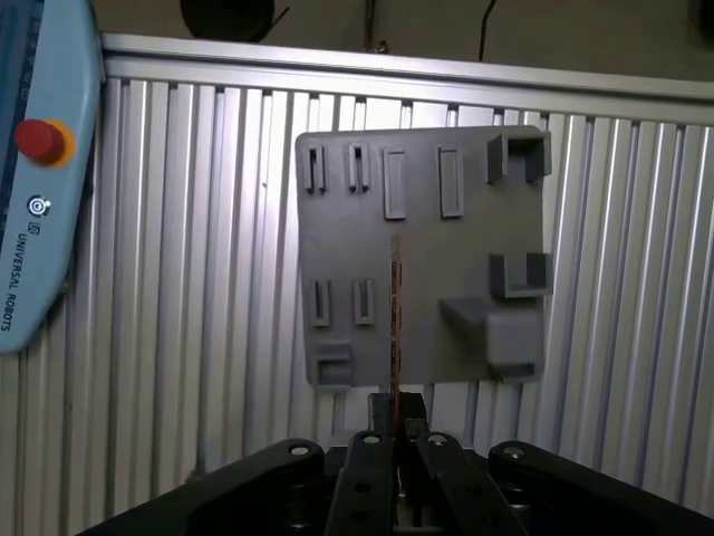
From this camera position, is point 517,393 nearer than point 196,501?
No

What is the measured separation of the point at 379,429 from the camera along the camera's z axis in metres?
0.131

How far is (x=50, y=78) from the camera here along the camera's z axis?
33.2 centimetres

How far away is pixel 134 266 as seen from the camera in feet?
1.224

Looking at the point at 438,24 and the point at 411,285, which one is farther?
the point at 438,24

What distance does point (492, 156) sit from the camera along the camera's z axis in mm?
354

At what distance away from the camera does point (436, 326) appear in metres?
0.376

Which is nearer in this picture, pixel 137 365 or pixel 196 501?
pixel 196 501

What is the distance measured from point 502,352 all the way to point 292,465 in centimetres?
16.5

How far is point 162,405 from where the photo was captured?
38.3 centimetres

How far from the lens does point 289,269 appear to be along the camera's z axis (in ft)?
1.238

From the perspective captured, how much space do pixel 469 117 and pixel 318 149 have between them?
0.132 m

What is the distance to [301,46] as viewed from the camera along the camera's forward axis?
1139 millimetres

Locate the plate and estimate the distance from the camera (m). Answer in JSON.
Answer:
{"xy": [469, 212], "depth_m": 0.370}

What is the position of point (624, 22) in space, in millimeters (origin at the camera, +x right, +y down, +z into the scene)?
(706, -661, 1155)

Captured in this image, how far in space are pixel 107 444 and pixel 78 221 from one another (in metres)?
0.196

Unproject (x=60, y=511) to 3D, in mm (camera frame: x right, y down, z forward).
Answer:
(-265, 213, 389)

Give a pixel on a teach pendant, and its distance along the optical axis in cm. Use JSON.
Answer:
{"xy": [34, 168], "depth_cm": 33.5}

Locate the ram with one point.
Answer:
[395,304]

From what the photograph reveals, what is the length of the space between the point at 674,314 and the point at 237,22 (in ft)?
3.764
